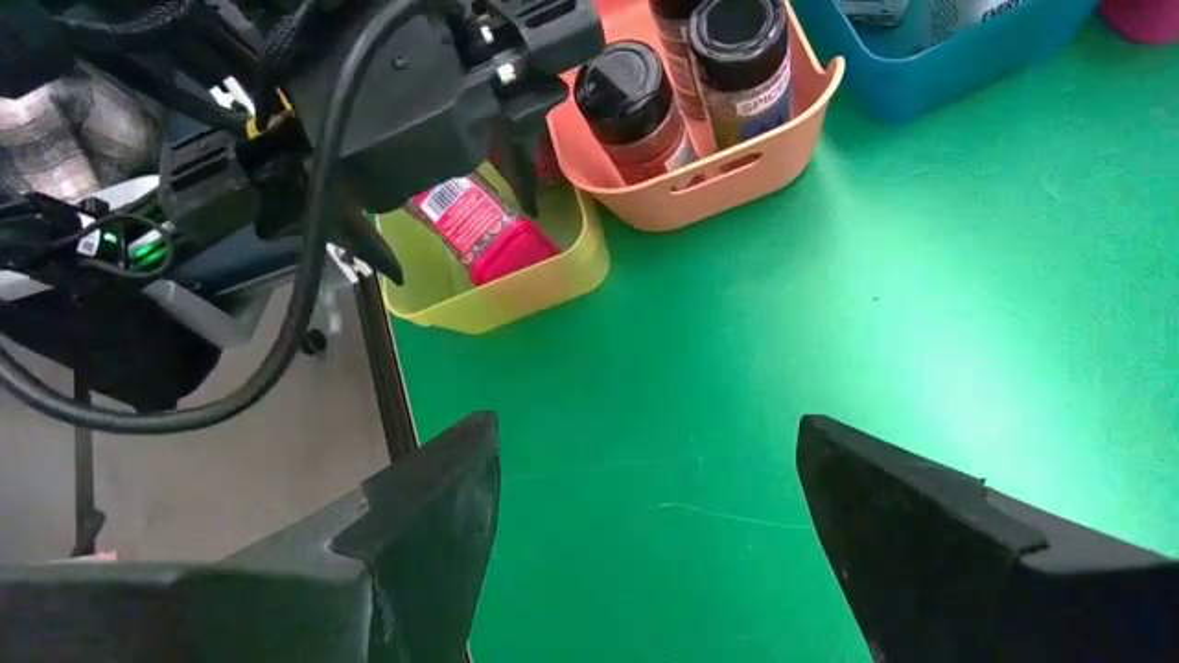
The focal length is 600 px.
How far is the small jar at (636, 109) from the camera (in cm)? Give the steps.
Physical size ≈ 4.0 cm
Endpoints: (592, 130), (671, 94)
Size in the image = √((671 - 592)² + (130 - 94)²) = 87 px
Depth = focal length × physical size / size in the image = 600 × 4.0 / 87 = 27.6 cm
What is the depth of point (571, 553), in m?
0.333
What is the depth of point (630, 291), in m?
0.366
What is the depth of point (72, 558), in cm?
156.8
